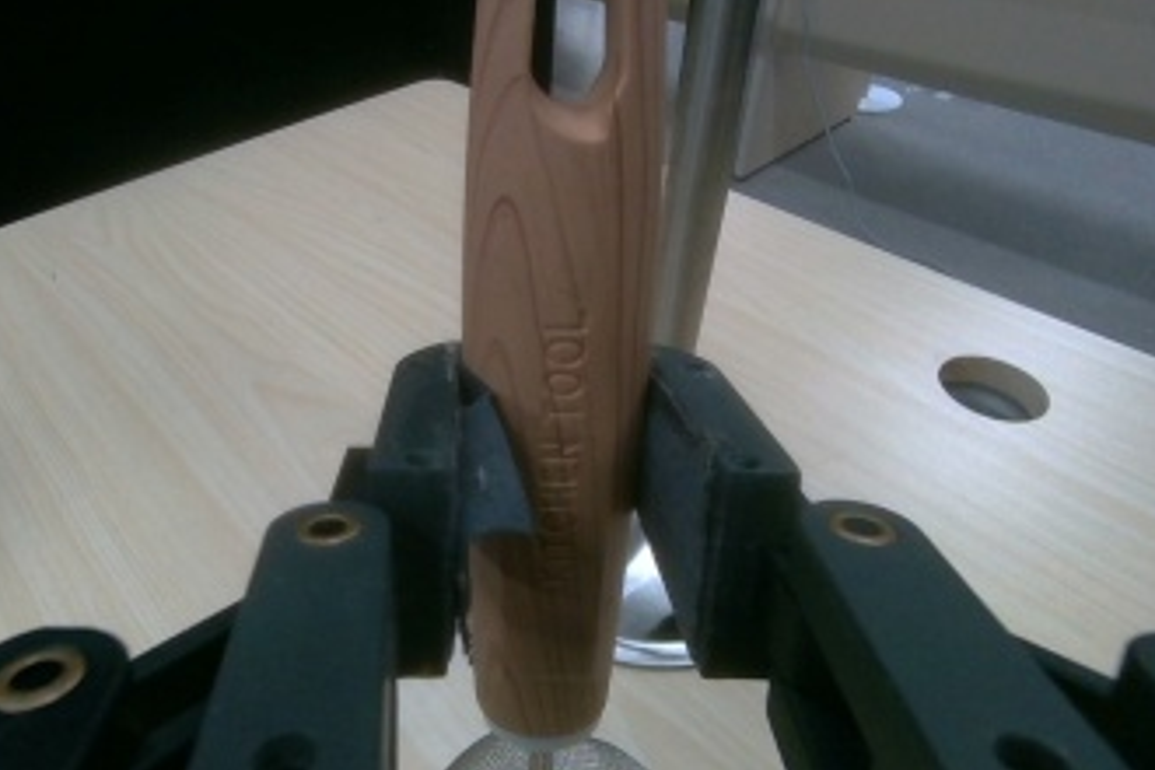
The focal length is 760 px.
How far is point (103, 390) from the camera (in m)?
0.392
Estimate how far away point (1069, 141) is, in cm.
198.8
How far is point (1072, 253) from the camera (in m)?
1.616
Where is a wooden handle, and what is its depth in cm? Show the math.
Pixel: (572, 285)
Edges: (464, 330), (649, 340)
Apparent span = sqrt((649 - 464)**2 + (340 - 330)**2) = 185 px
Real span ~ 2.2 cm
Distance = focal length * real span / apparent span = 760 * 2.2 / 185 = 9.0 cm
